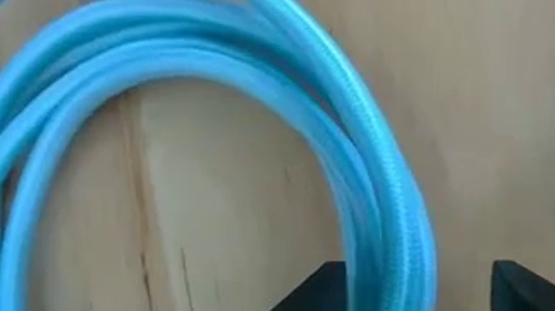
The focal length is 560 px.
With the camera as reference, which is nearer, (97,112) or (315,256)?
(315,256)

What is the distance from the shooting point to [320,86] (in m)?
0.117

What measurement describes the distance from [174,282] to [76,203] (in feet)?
0.122

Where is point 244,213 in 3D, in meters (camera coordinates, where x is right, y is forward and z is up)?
(-0.007, 0.135, -0.014)

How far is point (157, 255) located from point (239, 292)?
26 mm

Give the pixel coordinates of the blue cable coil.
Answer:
(176, 217)

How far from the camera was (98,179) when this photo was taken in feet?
0.519

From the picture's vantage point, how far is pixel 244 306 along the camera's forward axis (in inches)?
5.25

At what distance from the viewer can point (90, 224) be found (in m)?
0.159

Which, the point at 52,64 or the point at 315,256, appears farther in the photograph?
the point at 52,64

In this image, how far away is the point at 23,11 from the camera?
164 millimetres

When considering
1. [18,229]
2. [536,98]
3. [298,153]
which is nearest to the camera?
[536,98]

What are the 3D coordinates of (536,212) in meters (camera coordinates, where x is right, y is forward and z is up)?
(0.052, 0.106, -0.011)

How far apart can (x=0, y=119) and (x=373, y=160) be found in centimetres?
9.9

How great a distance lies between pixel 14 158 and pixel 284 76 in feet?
0.247

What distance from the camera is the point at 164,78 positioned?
149mm

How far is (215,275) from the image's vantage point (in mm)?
138

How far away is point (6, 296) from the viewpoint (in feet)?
0.501
